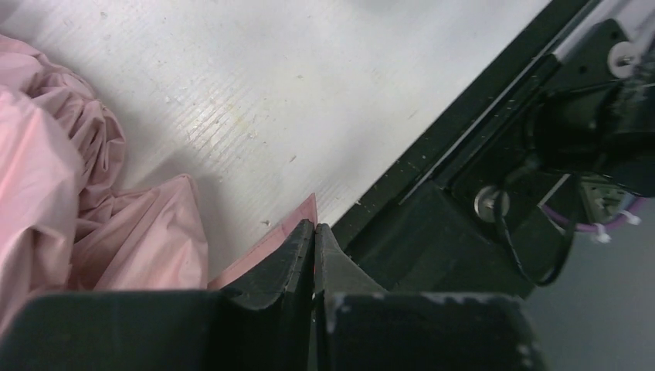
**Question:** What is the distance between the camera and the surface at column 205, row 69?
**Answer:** 22.4 centimetres or so.

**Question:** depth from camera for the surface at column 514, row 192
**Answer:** 27.0 centimetres.

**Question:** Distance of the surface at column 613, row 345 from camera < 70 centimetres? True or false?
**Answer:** true

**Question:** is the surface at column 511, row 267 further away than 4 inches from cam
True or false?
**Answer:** true

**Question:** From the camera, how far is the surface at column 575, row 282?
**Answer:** Estimated at 29.6 centimetres.

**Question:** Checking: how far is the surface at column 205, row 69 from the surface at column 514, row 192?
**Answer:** Best guess: 25.4 centimetres.

